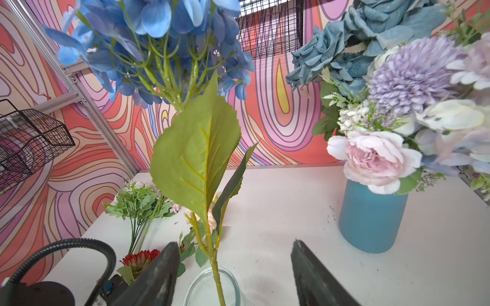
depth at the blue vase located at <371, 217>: 298 mm
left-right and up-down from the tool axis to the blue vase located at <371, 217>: 241 mm right, 141 mm down
